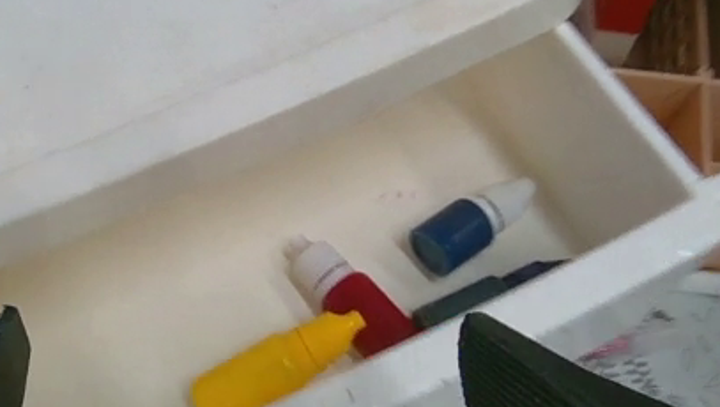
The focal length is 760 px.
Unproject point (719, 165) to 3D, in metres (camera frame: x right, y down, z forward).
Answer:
(0.183, -0.019, 0.422)

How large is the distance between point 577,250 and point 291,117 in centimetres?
12.9

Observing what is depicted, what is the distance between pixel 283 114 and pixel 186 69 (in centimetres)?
4.0

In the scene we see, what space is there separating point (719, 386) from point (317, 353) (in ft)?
0.920

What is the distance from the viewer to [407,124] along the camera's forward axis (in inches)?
12.26

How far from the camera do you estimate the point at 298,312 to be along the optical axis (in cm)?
27.5

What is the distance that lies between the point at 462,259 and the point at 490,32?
3.14 inches

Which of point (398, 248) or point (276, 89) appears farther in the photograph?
point (398, 248)

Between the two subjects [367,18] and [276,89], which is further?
[367,18]

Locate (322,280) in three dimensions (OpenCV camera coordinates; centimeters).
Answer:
(-1.4, 2.6, 26.2)

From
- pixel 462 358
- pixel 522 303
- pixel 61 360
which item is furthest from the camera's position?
pixel 61 360

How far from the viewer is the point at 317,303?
0.265 metres

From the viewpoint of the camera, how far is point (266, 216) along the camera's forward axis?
0.291 meters

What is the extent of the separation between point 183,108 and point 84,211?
0.131ft

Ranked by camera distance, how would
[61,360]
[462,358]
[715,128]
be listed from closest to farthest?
[462,358], [61,360], [715,128]

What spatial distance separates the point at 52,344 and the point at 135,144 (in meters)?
0.106

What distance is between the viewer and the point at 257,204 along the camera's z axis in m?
0.292

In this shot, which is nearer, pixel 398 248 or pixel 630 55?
pixel 398 248

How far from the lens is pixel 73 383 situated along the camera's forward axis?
0.261m

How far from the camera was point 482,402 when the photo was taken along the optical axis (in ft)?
0.452

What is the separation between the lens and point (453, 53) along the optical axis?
9.14 inches

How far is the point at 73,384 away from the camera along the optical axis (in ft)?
0.855

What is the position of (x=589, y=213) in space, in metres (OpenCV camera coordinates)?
(0.078, 0.004, 0.277)
